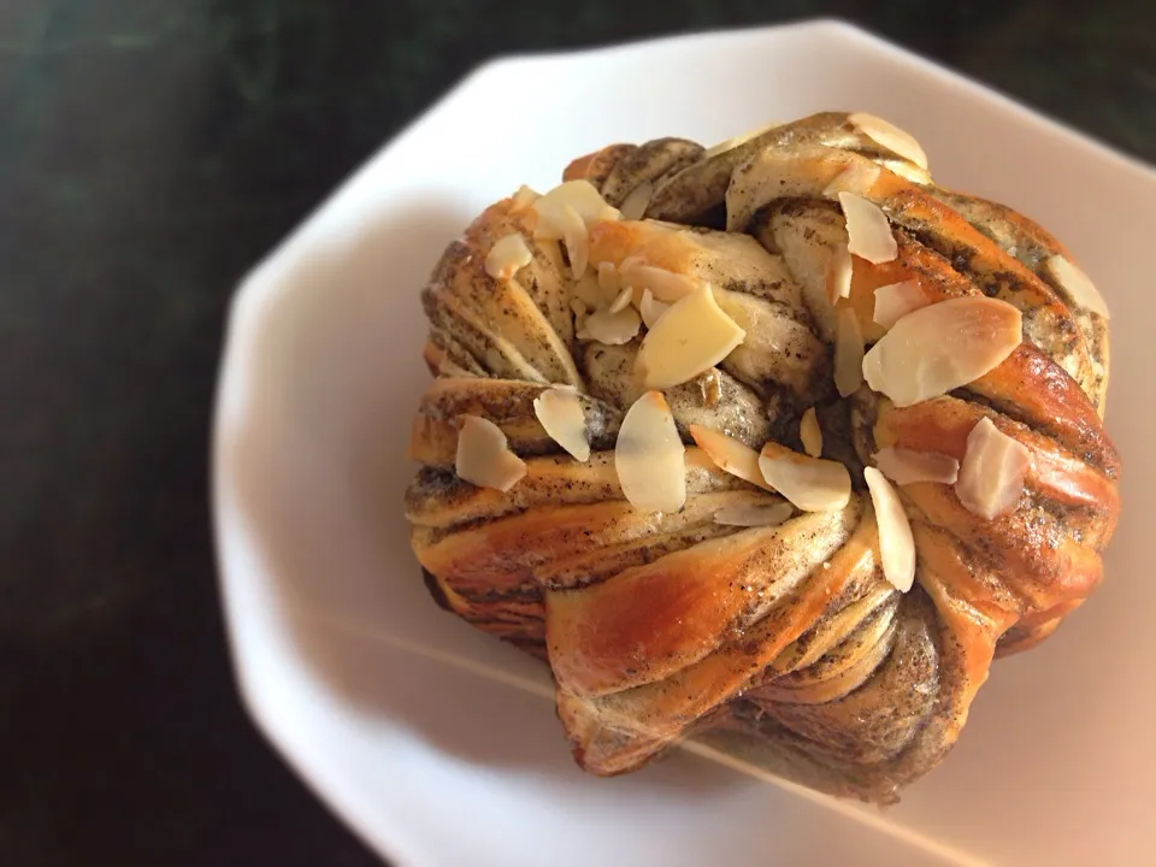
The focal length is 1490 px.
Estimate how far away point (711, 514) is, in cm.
19.1
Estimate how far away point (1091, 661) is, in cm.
22.9
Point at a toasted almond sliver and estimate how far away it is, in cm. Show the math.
Location: (942, 348)
Edges: (867, 381), (1019, 314)
Apparent size = √((1019 − 867)² + (381 − 314)²) = 166 px
Physical size ≈ 2.1 cm
Distance = focal length × physical size ÷ apparent size = 1490 × 2.1 ÷ 166 = 18.8 cm
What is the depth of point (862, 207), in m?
0.19
